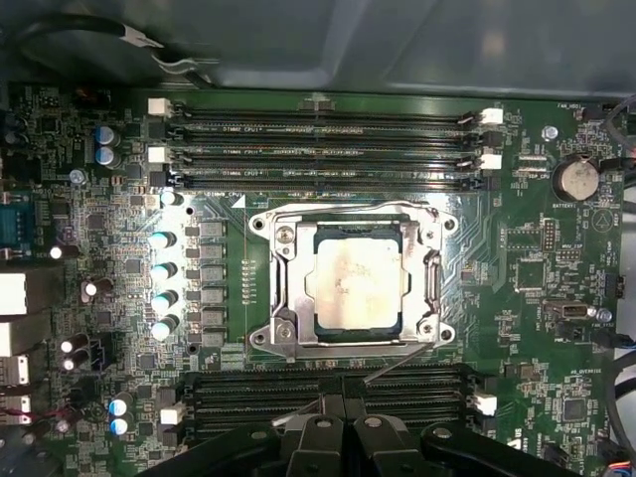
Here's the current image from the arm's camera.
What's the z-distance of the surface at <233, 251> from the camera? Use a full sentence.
Seen from the camera, the surface at <233, 251> lies at a depth of 7.5 inches.
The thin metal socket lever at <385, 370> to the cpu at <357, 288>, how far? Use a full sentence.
The 3D distance between the thin metal socket lever at <385, 370> and the cpu at <357, 288> comes to 1.9 inches.
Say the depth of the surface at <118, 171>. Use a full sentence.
The surface at <118, 171> lies at roughly 7.3 inches from the camera.
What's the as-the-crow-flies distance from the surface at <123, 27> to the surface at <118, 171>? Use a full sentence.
As the crow flies, the surface at <123, 27> to the surface at <118, 171> is 2.7 inches.
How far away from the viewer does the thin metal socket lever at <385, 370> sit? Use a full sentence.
The camera sees the thin metal socket lever at <385, 370> at a depth of 7.9 inches.
